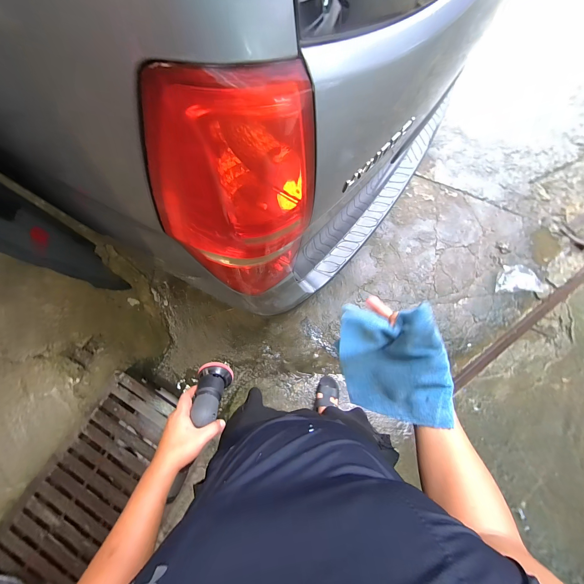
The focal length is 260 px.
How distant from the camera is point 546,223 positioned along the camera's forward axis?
1690 millimetres

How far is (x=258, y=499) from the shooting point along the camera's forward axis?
239 mm

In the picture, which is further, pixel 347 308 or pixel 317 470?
pixel 347 308

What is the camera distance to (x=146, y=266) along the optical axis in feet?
4.938

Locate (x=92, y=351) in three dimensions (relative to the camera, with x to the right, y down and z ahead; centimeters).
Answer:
(-100.9, 30.0, 132.9)

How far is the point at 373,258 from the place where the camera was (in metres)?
1.552

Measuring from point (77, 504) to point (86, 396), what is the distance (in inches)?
17.61

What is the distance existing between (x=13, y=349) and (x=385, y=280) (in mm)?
1988

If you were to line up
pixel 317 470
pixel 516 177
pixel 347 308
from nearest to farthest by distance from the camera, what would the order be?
pixel 317 470 < pixel 347 308 < pixel 516 177

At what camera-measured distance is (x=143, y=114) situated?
213mm

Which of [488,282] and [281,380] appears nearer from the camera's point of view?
[281,380]

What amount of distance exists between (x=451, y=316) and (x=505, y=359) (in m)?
0.334

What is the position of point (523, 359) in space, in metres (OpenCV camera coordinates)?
(1.240, 0.360, 1.411)

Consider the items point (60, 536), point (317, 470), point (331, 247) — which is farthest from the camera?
point (60, 536)

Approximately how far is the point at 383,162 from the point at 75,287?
64.59 inches

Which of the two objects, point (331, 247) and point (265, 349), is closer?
point (331, 247)

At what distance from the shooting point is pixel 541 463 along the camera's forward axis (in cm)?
129.5

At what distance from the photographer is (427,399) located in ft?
1.383

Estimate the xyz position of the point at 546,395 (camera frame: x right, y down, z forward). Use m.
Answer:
(1.325, 0.539, 1.370)

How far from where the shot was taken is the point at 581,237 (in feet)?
5.326

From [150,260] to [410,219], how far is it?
1.564m

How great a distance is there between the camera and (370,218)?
1.062 metres

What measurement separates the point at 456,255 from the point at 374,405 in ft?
4.733
